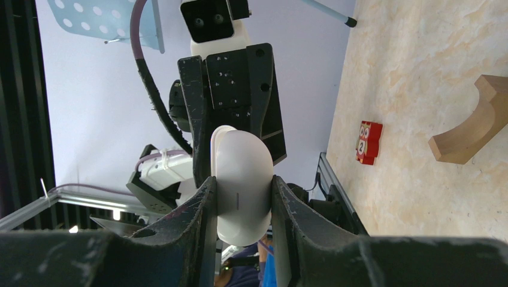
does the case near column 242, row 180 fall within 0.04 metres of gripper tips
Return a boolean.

True

